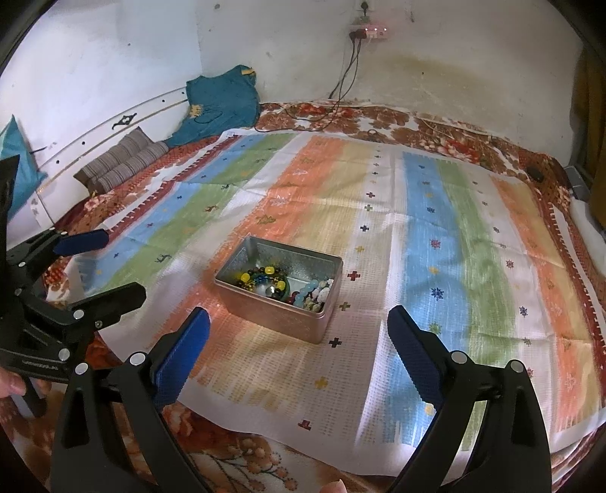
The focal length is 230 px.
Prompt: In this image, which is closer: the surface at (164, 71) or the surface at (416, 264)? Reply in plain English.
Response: The surface at (416, 264) is nearer the lens.

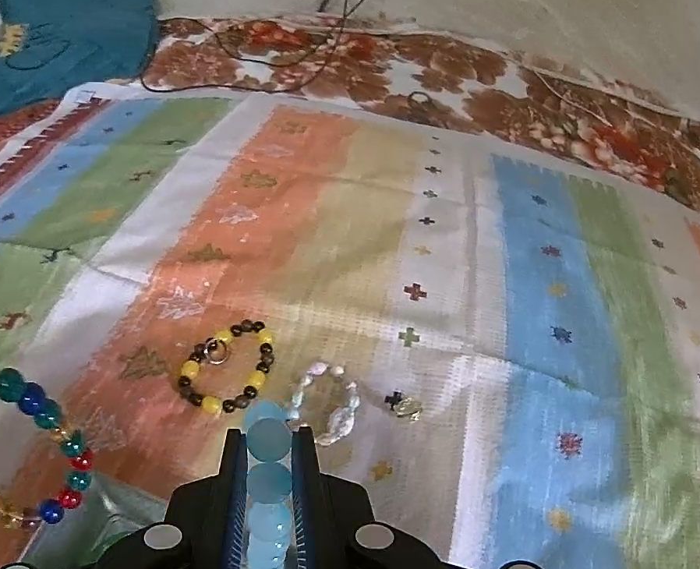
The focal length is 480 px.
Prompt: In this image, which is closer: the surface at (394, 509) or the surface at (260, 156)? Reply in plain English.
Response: The surface at (394, 509) is nearer the lens.

